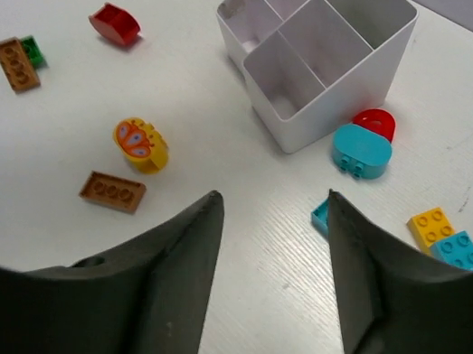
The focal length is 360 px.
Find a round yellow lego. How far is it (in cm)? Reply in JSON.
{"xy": [140, 142], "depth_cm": 38.3}
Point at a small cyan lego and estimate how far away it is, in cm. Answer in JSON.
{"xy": [320, 216], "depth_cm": 35.3}
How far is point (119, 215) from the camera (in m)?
0.38
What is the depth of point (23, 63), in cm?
46.3
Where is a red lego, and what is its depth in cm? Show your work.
Pixel: (375, 124)
Edges: (360, 112), (394, 129)
Span in the image = √((394 - 360)² + (129 - 112)²) = 38 px
True span ≈ 4.5 cm
Distance = focal length · true span / span in the image = 360 · 4.5 / 38 = 42.6 cm
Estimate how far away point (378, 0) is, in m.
0.35
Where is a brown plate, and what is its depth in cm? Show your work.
Pixel: (111, 191)
Edges: (108, 207), (117, 177)
Span in the image = √((117 - 108)² + (207 - 177)²) = 31 px
True span ≈ 3.5 cm
Distance = focal length · true span / span in the image = 360 · 3.5 / 31 = 40.6 cm
